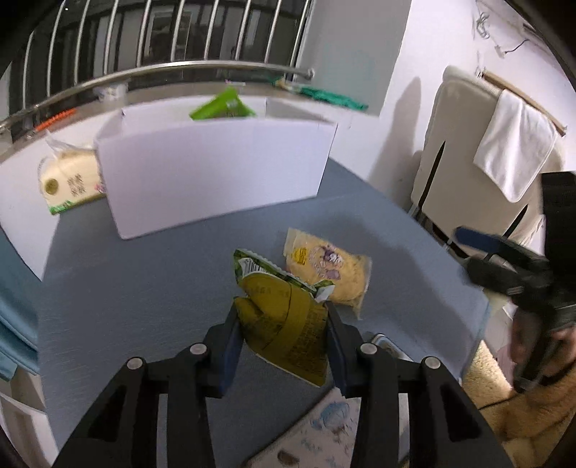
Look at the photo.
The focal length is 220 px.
Of the green packet @ (223, 106) and the bench @ (126, 288), the shallower in depth is the bench.
The estimated depth of the white box @ (216, 169) from the camera is 9 in.
In camera coordinates, the yellow-green snack bag @ (284, 320) has a depth of 4 in.
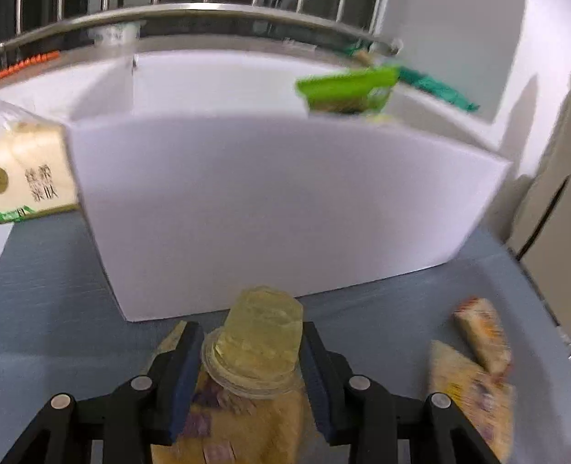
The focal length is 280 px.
Of the blue table @ (394, 300) and the white box @ (280, 186), the shallower in depth is the white box.
The estimated depth of pixel (78, 84) from the camera is 9 in.
In camera coordinates, the cream packet @ (23, 172) has a depth of 6 in.
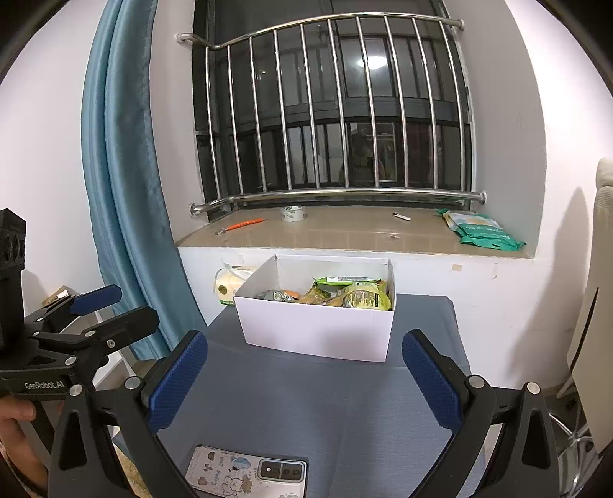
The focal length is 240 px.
Of pixel (495, 346) and pixel (281, 345), the shallower in depth is pixel (281, 345).
The estimated depth of pixel (423, 382) from the camera is 3 in.
In camera coordinates, the snack packets @ (349, 294) has a depth of 17 in.
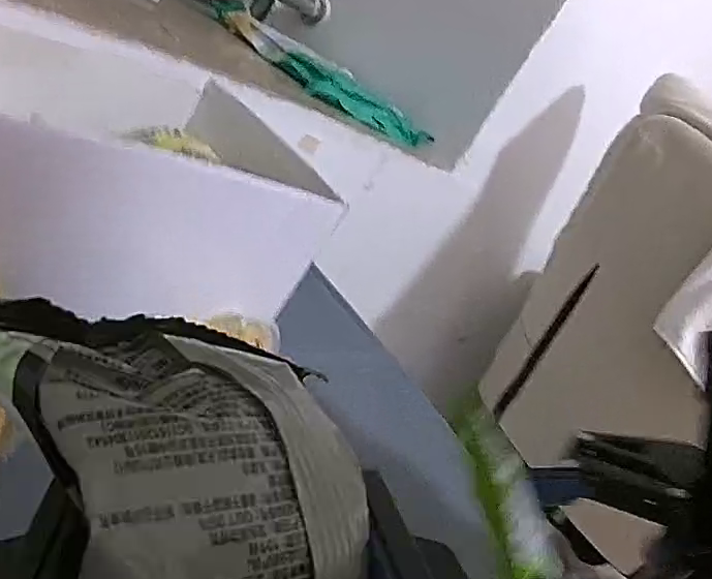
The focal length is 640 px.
Of the white box @ (67, 214) and pixel (645, 36), the shallower in depth is the white box @ (67, 214).
The estimated depth of the grey printed snack bag @ (200, 481) from the camera is 3 in.
In camera coordinates, pixel (516, 221) has a depth of 43 in.
